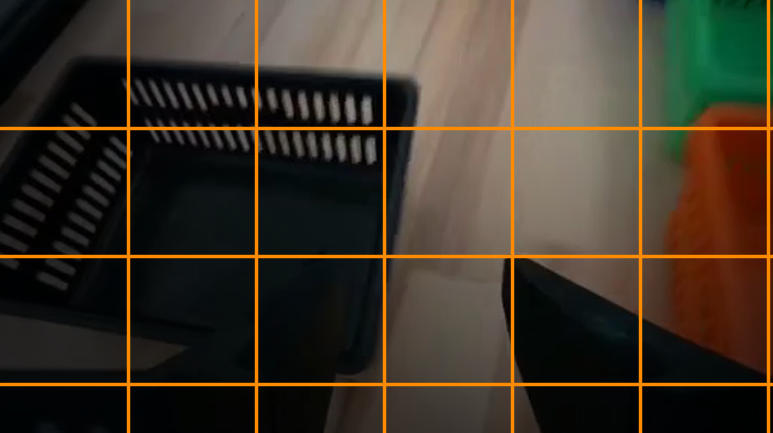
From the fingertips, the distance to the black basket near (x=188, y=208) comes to 17.4 cm.
